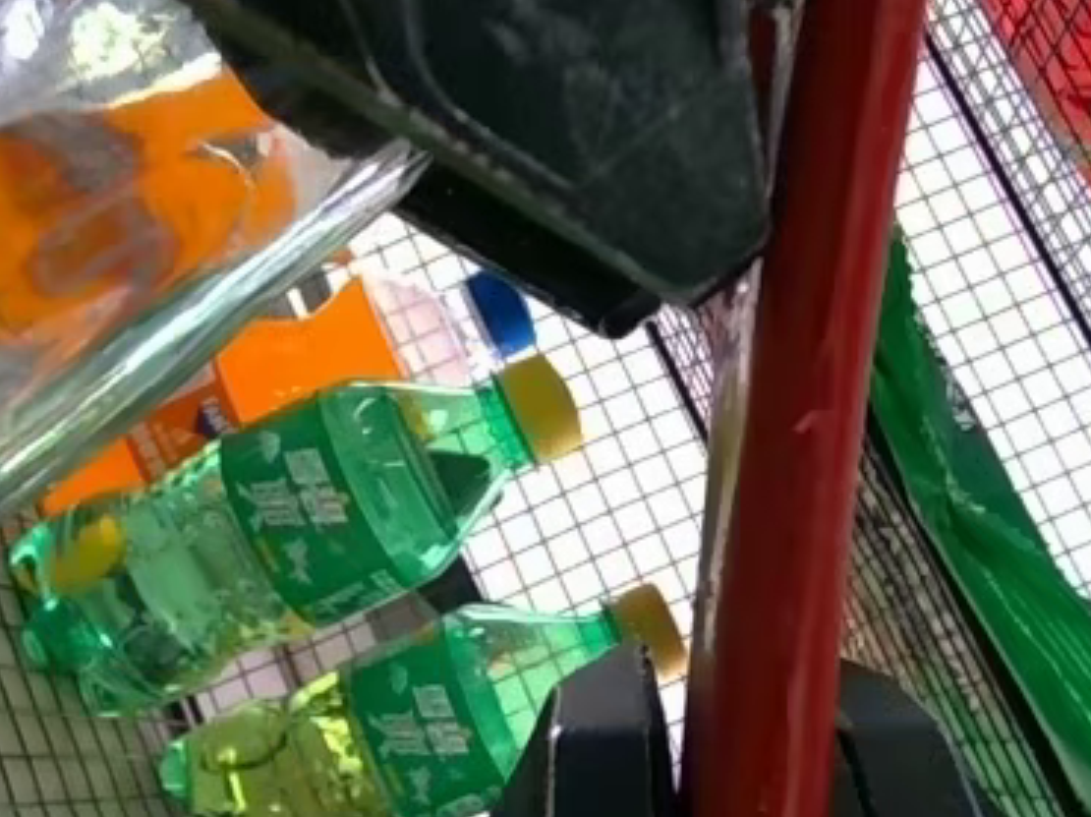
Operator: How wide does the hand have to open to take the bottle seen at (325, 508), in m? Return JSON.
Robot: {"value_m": 0.056}
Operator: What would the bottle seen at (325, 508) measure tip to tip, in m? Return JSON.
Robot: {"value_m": 0.161}
